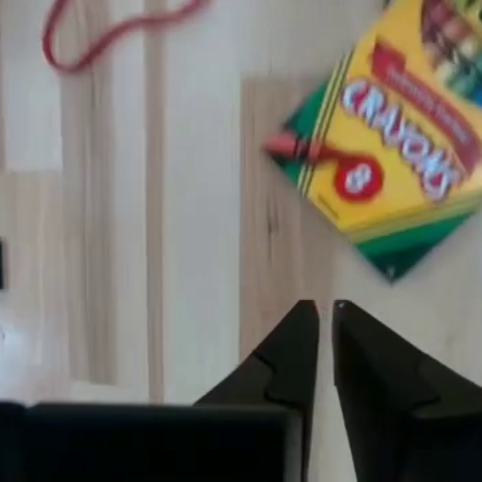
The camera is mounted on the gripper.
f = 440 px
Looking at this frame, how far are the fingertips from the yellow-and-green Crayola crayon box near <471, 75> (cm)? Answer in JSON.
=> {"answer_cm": 9.7}
